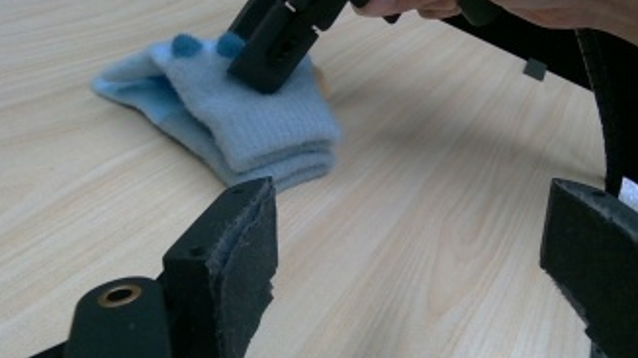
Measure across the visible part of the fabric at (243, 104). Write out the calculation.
Real size ≈ 10.8 cm
Edge pixels: (156, 43), (331, 166)
Size in pixels = √((331 − 156)² + (166 − 43)²) = 214 px
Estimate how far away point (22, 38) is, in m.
0.25
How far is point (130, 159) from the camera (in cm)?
20.1
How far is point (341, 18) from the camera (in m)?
0.40
